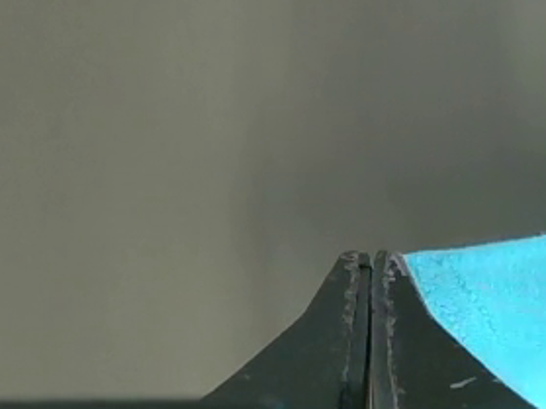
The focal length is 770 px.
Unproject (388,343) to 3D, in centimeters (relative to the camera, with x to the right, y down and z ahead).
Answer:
(1.5, 1.8, 9.8)

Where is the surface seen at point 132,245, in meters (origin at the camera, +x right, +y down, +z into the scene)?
(-0.045, 0.013, 0.257)

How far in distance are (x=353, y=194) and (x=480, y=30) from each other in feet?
0.213

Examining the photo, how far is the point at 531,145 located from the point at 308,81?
73 mm

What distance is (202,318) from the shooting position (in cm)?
24.8

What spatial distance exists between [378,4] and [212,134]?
6.8cm

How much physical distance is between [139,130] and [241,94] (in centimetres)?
3.6

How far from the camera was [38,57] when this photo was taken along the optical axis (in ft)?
0.893

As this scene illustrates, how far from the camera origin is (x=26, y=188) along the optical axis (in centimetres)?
26.9

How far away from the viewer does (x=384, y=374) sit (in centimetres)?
8.8

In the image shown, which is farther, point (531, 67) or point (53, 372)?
point (53, 372)

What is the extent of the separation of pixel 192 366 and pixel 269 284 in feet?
0.116

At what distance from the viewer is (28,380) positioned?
26.3 centimetres

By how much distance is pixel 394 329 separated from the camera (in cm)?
10.3

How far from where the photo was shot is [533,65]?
0.740 ft

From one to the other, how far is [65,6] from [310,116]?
0.316 feet

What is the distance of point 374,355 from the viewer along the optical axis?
9.5 centimetres

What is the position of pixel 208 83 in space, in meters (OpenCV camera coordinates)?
(-0.021, -0.040, 0.254)

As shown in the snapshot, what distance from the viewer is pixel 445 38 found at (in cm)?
23.4

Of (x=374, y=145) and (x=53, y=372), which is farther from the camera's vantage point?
(x=53, y=372)
